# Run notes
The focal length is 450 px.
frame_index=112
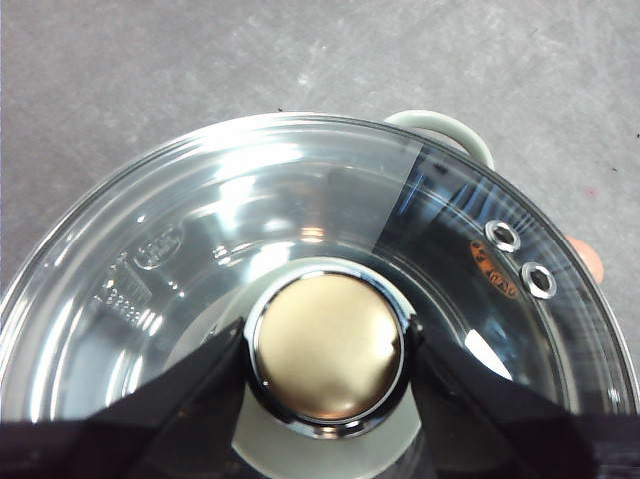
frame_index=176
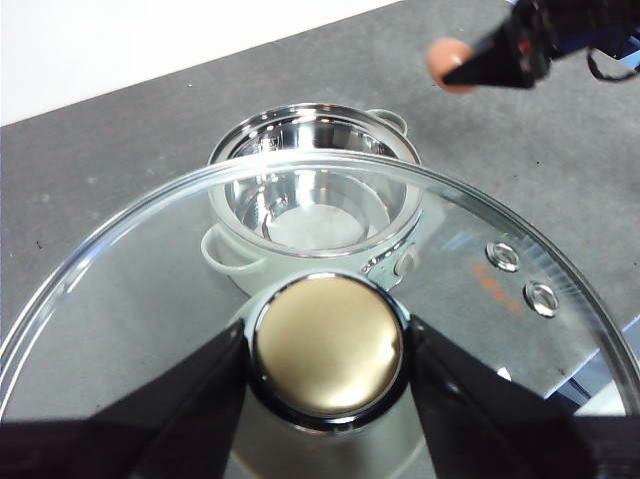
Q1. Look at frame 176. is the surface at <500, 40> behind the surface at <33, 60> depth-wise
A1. no

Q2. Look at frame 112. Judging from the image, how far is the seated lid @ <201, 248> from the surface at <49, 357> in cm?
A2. 7.9 cm

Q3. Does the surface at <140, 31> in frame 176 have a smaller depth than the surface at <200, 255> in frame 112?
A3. no

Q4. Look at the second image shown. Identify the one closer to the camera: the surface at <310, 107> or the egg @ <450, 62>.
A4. the egg @ <450, 62>

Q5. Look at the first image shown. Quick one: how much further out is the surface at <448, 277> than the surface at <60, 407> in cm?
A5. 5.4 cm

